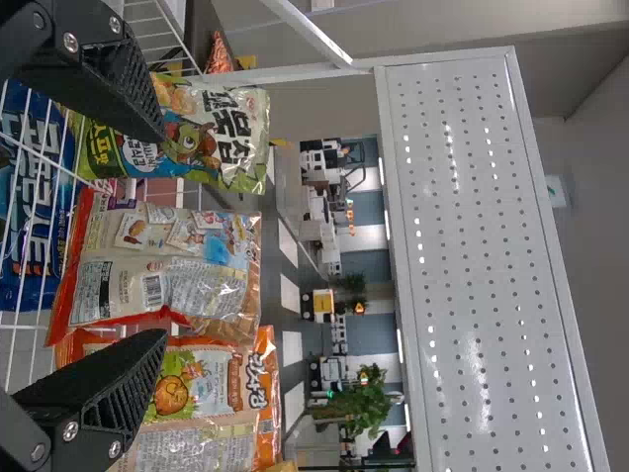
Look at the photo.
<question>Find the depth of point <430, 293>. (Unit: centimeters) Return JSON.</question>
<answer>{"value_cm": 45.0}</answer>
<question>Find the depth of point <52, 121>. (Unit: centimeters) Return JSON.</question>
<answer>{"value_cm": 43.9}</answer>
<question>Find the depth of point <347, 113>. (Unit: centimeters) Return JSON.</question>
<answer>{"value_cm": 228.8}</answer>
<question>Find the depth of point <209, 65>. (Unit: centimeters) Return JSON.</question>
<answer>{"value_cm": 132.0}</answer>
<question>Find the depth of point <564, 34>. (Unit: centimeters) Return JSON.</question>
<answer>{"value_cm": 179.0}</answer>
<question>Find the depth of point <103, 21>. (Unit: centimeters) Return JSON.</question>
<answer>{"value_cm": 11.4}</answer>
